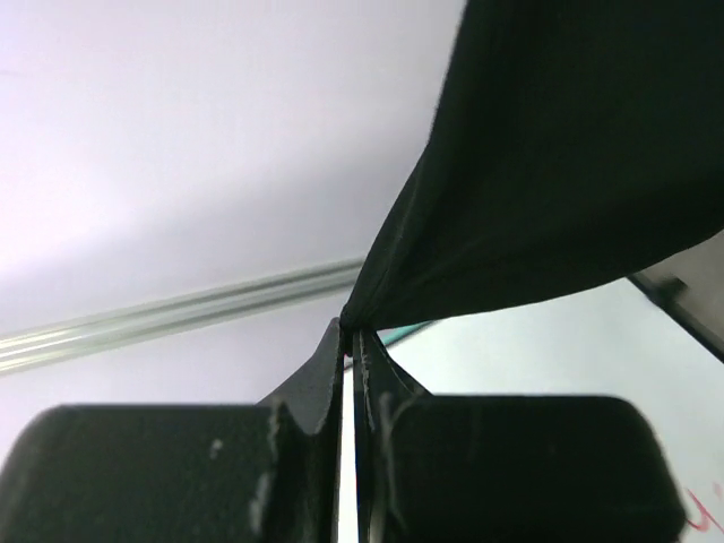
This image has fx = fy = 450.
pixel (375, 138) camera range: 0.463 m.
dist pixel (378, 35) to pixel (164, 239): 0.279 m.
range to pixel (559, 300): 0.388 m.
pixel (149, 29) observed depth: 0.316 m.
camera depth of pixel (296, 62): 0.376 m.
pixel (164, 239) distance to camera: 0.439 m.
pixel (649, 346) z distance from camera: 0.346 m.
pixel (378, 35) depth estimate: 0.390 m.
